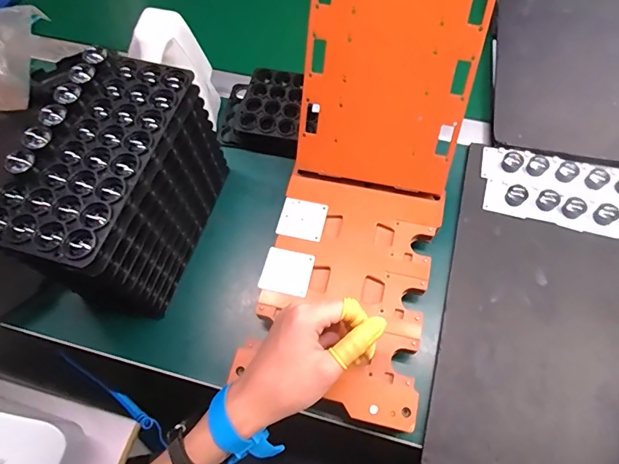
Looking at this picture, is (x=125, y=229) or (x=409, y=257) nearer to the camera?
(x=125, y=229)

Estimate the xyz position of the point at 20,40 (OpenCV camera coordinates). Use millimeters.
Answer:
(-397, -263, 592)

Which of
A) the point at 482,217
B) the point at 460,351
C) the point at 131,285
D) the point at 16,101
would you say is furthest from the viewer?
the point at 16,101

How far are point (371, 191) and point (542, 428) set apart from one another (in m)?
0.279

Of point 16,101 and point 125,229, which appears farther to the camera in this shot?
point 16,101

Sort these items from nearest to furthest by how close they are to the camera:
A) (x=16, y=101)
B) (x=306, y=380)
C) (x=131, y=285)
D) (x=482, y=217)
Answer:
(x=306, y=380), (x=131, y=285), (x=482, y=217), (x=16, y=101)

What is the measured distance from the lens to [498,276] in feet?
1.434

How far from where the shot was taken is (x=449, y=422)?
38.1 centimetres

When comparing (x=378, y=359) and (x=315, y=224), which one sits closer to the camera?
(x=378, y=359)

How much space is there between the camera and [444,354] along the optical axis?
40.6 cm

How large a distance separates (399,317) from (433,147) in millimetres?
173

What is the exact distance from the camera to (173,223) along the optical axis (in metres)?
0.413

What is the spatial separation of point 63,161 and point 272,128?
0.743ft

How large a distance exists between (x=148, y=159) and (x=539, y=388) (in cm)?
40.5

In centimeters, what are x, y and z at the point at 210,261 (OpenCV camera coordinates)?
(-10.8, 3.3, 46.6)

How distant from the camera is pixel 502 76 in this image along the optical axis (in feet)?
1.764

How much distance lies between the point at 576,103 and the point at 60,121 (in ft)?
1.877

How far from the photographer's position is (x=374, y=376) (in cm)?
37.7

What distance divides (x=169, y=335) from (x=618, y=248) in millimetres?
489

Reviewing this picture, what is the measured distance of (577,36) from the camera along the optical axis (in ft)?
1.859

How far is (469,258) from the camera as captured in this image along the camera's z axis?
44.7cm

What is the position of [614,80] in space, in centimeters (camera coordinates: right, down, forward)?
(39.9, -19.8, 53.1)

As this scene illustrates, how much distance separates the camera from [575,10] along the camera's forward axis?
0.585 m
